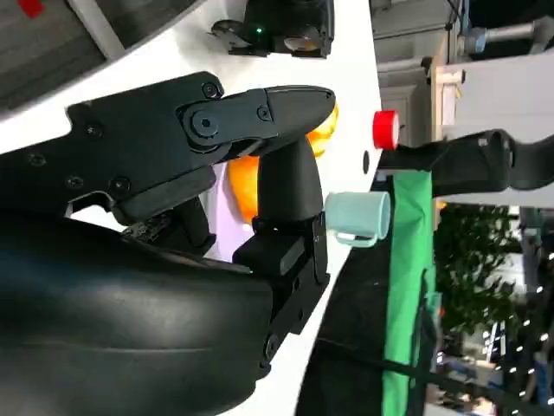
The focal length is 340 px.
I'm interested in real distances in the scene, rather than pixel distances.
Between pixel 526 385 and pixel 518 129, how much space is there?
14.007 ft

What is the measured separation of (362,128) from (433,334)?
0.986 metres

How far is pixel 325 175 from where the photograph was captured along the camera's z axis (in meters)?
0.589

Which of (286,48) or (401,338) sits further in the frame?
(401,338)

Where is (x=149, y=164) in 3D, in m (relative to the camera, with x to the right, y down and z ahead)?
(-0.027, -0.010, 0.071)

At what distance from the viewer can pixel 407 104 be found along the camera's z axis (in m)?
2.095

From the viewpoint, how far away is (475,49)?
2226 mm

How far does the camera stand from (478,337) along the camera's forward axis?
4.277m

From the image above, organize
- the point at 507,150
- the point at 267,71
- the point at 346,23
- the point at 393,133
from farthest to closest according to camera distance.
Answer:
the point at 507,150 → the point at 393,133 → the point at 346,23 → the point at 267,71

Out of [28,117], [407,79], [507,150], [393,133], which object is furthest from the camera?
[407,79]

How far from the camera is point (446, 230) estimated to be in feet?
13.043

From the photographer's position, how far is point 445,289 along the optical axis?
407.6 centimetres

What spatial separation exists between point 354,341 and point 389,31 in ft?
7.839

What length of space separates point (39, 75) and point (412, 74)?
1.953 meters

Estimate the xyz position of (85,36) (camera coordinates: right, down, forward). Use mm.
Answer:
(-533, -484, 932)

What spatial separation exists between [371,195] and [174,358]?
54.7 centimetres

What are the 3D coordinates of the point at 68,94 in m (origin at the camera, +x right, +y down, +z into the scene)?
(-0.117, -0.065, 0.189)

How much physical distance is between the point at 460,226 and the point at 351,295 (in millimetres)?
3512

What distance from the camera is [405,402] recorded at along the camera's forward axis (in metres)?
0.879

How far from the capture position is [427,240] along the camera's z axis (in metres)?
1.149

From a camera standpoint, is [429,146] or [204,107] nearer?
[204,107]

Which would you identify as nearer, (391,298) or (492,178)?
(391,298)

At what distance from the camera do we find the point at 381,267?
38.52 inches
